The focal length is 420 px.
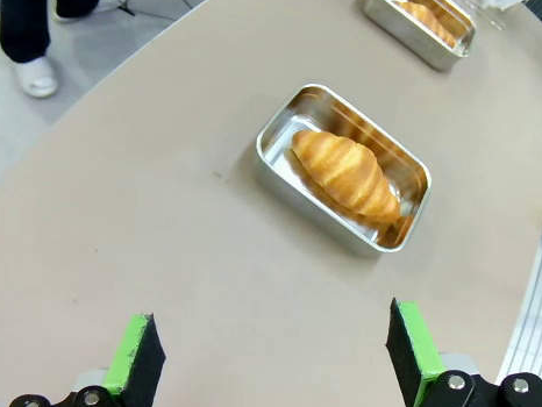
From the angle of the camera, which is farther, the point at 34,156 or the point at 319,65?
the point at 319,65

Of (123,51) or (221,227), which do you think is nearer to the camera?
(221,227)

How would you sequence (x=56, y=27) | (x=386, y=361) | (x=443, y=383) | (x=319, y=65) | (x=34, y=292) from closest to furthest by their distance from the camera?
(x=443, y=383) < (x=34, y=292) < (x=386, y=361) < (x=319, y=65) < (x=56, y=27)

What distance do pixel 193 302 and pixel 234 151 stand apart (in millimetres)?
167

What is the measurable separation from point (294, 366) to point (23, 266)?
0.910 feet

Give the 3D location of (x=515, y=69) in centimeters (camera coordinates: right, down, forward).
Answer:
(48.1, -26.0, 70.2)

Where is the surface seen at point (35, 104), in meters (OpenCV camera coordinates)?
(-0.837, -0.351, 1.312)

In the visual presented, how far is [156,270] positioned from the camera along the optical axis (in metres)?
0.385

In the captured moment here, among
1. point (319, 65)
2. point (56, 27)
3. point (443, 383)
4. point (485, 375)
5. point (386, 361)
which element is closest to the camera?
point (443, 383)

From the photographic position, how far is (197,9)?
50.9 cm

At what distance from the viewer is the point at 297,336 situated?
40.3cm

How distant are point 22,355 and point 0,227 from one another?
0.408 ft

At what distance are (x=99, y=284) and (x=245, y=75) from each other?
0.962 ft

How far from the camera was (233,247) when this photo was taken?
16.37 inches

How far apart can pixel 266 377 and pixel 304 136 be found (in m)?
0.254

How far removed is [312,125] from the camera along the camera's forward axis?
481mm

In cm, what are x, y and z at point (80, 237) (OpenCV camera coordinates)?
(-18.1, 3.3, 37.3)

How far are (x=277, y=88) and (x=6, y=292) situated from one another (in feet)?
1.234

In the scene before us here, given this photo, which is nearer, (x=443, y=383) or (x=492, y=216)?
(x=443, y=383)

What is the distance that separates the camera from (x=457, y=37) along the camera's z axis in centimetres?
62.0

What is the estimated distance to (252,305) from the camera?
402 millimetres

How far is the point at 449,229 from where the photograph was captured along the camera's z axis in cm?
50.7

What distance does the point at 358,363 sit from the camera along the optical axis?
0.412 metres
